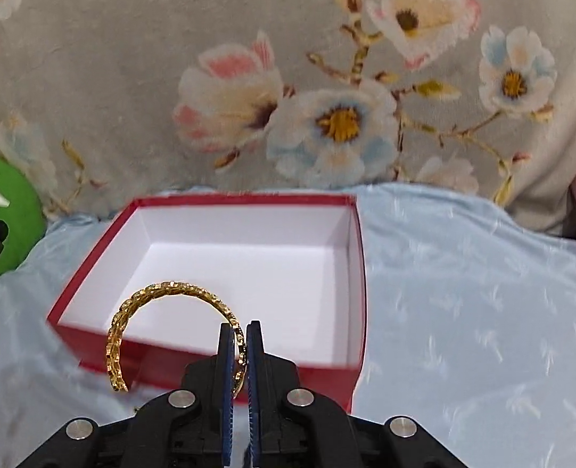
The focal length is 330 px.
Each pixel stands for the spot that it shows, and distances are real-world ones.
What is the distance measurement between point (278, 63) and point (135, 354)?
40.6 centimetres

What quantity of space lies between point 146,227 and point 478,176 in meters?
0.586

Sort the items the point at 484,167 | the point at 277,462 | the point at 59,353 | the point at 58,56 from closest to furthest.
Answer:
the point at 277,462 < the point at 59,353 < the point at 58,56 < the point at 484,167

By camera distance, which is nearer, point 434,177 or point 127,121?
point 127,121

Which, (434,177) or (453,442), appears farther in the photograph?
(434,177)

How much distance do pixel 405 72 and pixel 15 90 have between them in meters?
0.651

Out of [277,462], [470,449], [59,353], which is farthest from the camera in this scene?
[59,353]

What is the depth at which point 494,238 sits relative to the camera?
47.1cm

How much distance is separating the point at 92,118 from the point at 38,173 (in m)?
0.213

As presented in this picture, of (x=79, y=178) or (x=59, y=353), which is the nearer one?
(x=59, y=353)

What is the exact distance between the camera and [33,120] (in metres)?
0.445

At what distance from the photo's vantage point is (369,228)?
495mm

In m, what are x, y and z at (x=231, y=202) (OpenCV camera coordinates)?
(-0.077, -0.044, 0.449)

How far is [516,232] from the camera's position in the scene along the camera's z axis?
1.521ft

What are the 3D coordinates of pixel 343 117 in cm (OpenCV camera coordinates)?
(8.7, -17.7, 47.9)

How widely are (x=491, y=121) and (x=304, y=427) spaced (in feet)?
1.839

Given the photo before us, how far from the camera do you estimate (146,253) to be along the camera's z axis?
1.623ft

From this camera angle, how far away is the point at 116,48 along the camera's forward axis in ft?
1.244

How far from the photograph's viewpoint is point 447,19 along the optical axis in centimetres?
35.4

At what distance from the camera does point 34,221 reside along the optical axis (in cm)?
55.9

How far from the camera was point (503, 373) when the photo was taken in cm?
30.5

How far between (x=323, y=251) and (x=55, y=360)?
406mm

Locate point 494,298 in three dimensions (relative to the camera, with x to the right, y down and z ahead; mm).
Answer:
(302, 86, 403)
